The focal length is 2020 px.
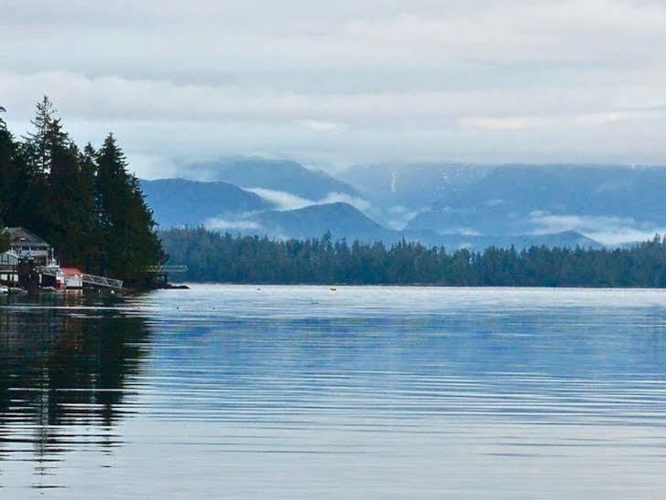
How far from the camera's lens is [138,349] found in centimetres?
7612

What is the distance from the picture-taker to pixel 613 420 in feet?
137

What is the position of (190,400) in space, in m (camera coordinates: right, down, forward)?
(-3.29, 3.48, 47.21)

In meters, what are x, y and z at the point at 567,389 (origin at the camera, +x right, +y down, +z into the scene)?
(6.19, 3.68, 53.15)

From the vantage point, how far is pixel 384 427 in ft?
129

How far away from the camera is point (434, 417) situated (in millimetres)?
41910

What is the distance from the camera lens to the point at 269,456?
109ft

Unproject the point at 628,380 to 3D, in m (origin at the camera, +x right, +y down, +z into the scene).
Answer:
(8.48, 3.76, 57.69)

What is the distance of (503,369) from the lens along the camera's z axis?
63142mm

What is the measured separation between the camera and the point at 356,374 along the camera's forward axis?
5946 cm

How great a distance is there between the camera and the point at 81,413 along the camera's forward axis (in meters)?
42.5

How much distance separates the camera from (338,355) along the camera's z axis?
7246cm
